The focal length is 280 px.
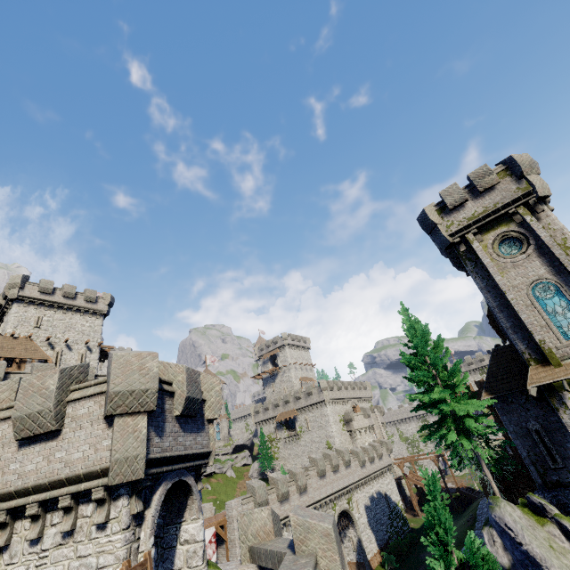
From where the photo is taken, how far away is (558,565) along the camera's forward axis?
12789mm

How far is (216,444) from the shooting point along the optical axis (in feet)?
226

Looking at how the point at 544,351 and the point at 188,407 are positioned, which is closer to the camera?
the point at 188,407

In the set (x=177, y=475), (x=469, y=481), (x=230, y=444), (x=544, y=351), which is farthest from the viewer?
(x=230, y=444)

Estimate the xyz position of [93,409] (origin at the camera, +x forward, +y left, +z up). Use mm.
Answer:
(8797, 5897, -3835)

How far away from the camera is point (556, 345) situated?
17.0 meters

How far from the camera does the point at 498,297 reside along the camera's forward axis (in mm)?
19531

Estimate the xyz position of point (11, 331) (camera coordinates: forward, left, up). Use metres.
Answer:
(32.91, 31.62, -5.40)

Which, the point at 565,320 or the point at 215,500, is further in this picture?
the point at 215,500

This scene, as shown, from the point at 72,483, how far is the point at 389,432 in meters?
85.9

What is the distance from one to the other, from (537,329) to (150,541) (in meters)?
21.8

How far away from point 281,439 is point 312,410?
9800 mm

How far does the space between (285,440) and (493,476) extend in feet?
137

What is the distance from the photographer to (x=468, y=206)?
21656 mm

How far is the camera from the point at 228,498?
5219 centimetres

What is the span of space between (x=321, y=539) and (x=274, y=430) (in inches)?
2251

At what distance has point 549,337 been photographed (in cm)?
1723

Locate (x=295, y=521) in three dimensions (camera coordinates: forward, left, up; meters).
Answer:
(8.65, -0.31, -7.18)

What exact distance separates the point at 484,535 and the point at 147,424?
84.9 ft

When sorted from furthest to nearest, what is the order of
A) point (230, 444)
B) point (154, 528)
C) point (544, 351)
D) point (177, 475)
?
point (230, 444), point (544, 351), point (177, 475), point (154, 528)

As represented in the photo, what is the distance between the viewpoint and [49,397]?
28.5 ft

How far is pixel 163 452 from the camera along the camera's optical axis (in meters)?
9.38

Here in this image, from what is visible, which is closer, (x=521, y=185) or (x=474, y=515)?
(x=521, y=185)
